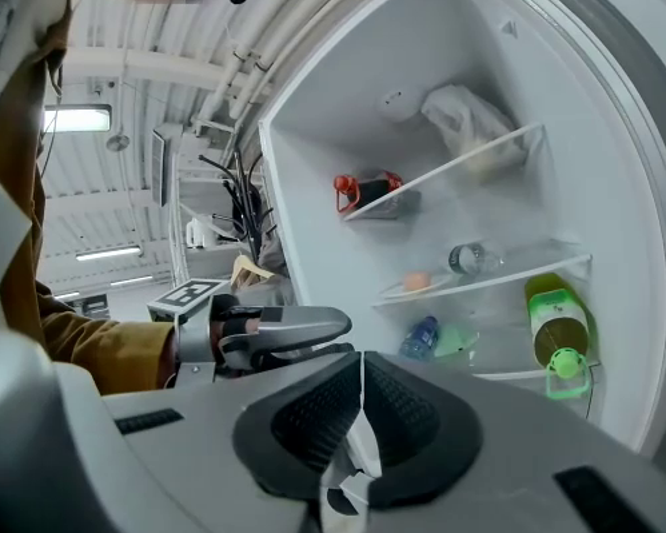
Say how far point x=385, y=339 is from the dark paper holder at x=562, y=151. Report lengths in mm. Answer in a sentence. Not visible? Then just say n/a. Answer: n/a
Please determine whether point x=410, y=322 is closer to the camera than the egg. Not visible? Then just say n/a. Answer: No
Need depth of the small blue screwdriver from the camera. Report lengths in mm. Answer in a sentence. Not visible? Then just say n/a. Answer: n/a
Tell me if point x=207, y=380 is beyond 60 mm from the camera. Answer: Yes
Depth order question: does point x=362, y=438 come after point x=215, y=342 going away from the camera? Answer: Yes
